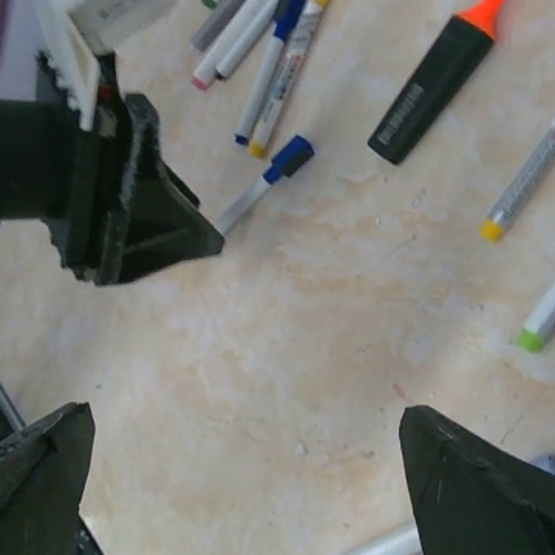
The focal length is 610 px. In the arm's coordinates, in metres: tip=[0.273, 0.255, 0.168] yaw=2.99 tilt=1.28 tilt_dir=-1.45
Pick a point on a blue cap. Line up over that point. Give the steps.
Blue cap: at (289, 155)
Going straight down, the gripper lands at: (492, 458)
Error right in the image ≈ -0.094 m
Error up in the image ≈ 0.182 m
Image right, in the arm's axes = (cos(yaw), sin(yaw)) = (cos(2.99), sin(2.99)) = (-0.989, 0.151)
Image up, in the arm's axes = (-sin(yaw), cos(yaw)) = (-0.151, -0.989)
Move = error right × image right + error up × image up = -0.094 × (-0.989, 0.151) + 0.182 × (-0.151, -0.989) = (0.065, -0.194) m
Target = tip + move = (0.273, 0.255) + (0.065, -0.194) = (0.338, 0.061) m
Length of the move = √(0.065² + (-0.194)²) = 0.205 m
Lined up before the move (within 0.02 m)? 0.205 ≥ 0.02, so no
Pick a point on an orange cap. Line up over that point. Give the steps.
Orange cap: at (484, 5)
Going straight down, the gripper lands at: (492, 458)
Error right in the image ≈ 0.030 m
Error up in the image ≈ 0.210 m
Image right, in the arm's axes = (cos(yaw), sin(yaw)) = (cos(2.99), sin(2.99)) = (-0.989, 0.151)
Image up, in the arm's axes = (-sin(yaw), cos(yaw)) = (-0.151, -0.989)
Move = error right × image right + error up × image up = 0.030 × (-0.989, 0.151) + 0.210 × (-0.151, -0.989) = (-0.061, -0.203) m
Target = tip + move = (0.273, 0.255) + (-0.061, -0.203) = (0.212, 0.052) m
Length of the move = √((-0.061)² + (-0.203)²) = 0.212 m
Lined up before the move (within 0.02 m)? 0.212 ≥ 0.02, so no
